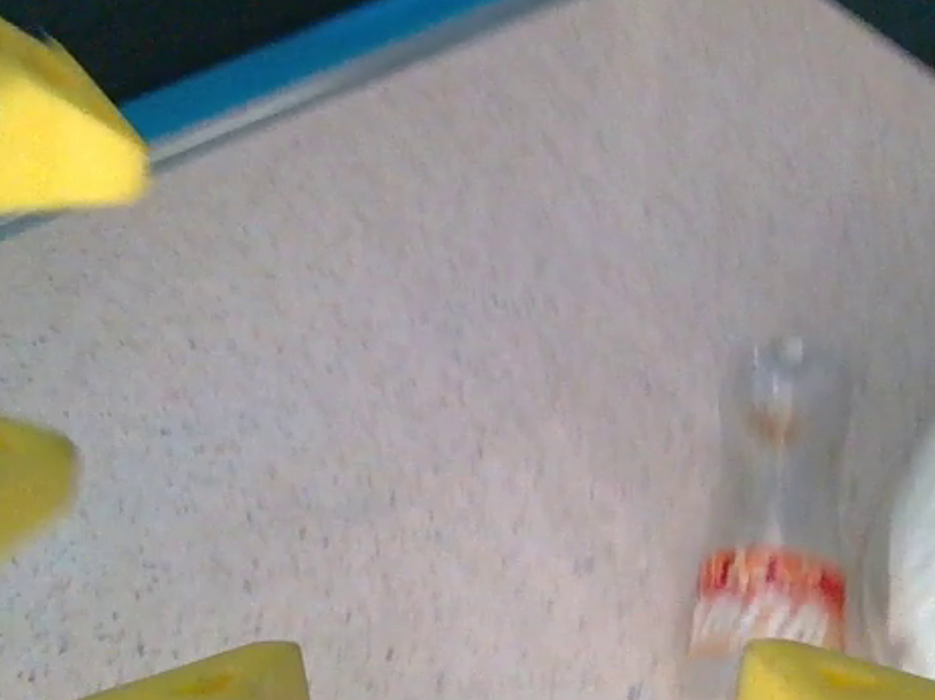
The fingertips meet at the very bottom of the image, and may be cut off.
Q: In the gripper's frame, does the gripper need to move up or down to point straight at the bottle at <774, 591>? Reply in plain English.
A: To aim directly at the bottle at <774, 591>, the end effector must shift, in its own frame, down.
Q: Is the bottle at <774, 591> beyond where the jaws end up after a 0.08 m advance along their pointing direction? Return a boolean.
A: true
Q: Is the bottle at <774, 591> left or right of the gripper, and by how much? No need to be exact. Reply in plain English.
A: For the fingers to line up with the bottle at <774, 591>, the hand should shift 10 cm right.
